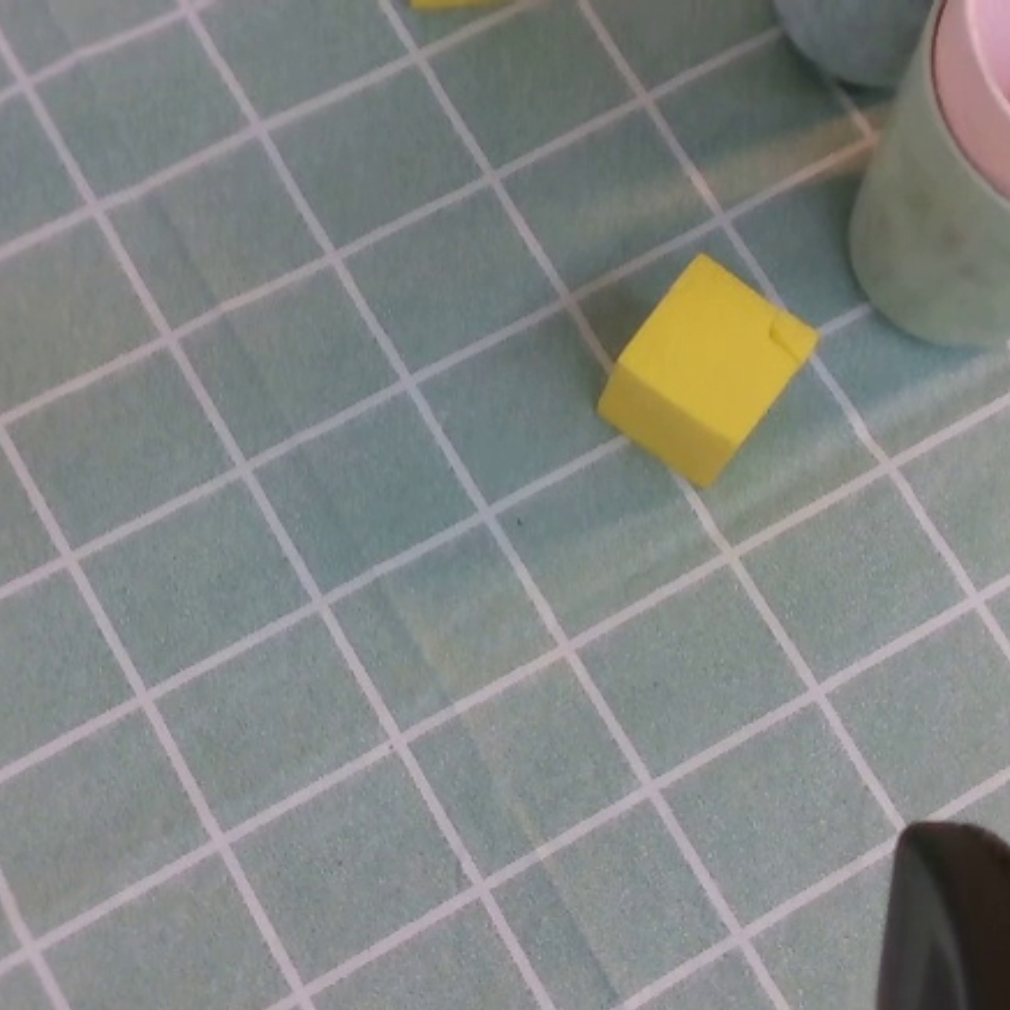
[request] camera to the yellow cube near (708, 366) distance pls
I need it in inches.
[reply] It's roughly 12.8 inches from the lens.
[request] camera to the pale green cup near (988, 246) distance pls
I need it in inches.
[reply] It's roughly 11.9 inches from the lens.
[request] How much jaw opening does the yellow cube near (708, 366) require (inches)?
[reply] 1.4 inches or so.
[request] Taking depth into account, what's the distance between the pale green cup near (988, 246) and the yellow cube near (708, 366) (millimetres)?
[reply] About 64 millimetres, straight-line.
